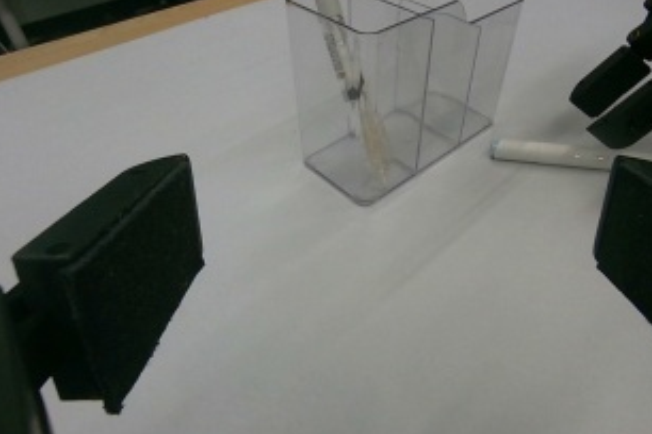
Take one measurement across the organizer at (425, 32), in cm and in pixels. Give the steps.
Actual span ≈ 13.3 cm
Edge pixels: (299, 108), (512, 42)
Span in the image = √((512 − 299)² + (108 − 42)²) = 223 px
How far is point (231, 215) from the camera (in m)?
0.259
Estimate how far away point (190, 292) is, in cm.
22.0
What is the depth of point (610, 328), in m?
0.206
